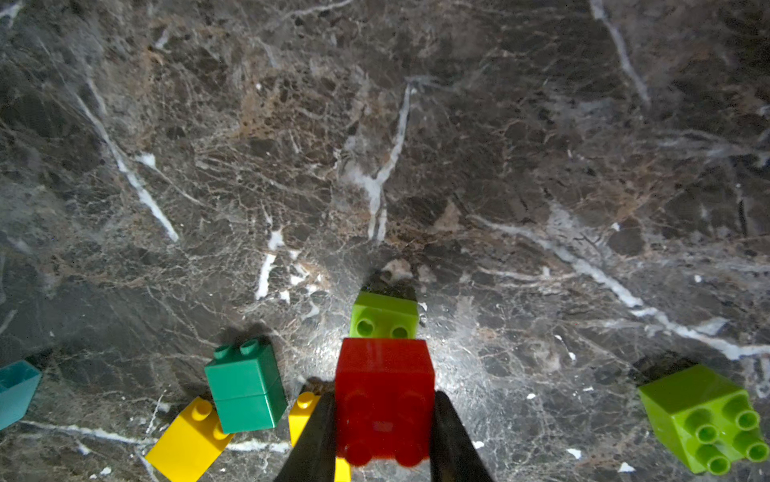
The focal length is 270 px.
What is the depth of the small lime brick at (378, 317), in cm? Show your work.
Physical span ≈ 3.2 cm
Opposite edges: (351, 313), (418, 323)
Apparent span = √((418 − 351)² + (323 − 313)²) = 68 px
Depth = focal length × physical span / apparent span = 270 × 3.2 / 68 = 12.7 cm
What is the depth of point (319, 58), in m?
0.130
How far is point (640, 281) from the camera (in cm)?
13.3
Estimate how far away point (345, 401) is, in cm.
8.5
